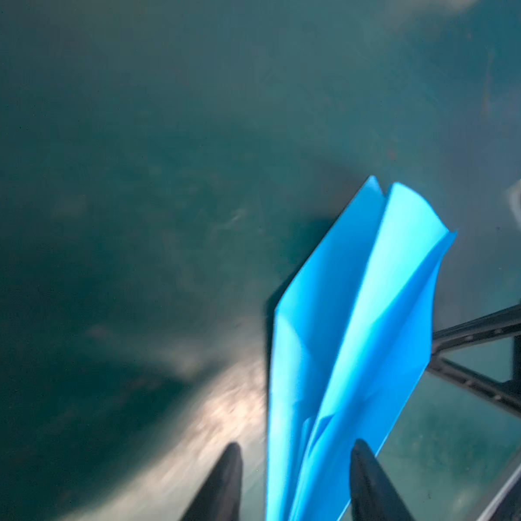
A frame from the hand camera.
Operator: How much do the fingers need to go left or right to get in line with the blue paper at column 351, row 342?
Options: left: 1 inch | right: 1 inch
Robot: right: 1 inch
Operator: Along the approach vector, what's the offset from the TCP to the blue paper?
Options: 4 inches | 8 inches | 2 inches | 14 inches
Robot: 2 inches
